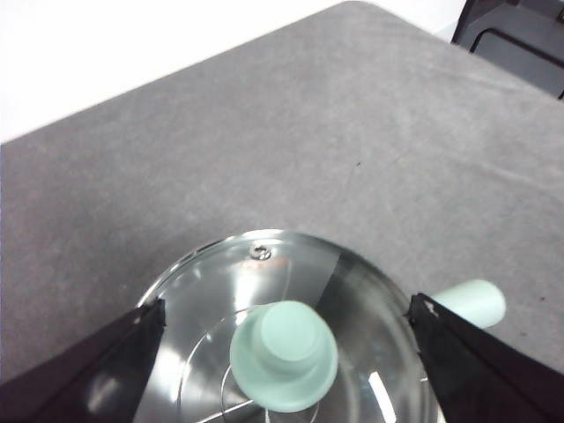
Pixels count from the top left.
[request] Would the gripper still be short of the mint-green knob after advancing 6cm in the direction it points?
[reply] No.
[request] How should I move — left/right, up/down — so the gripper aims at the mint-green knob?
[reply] Left by 0.3cm / down by 4.2cm.
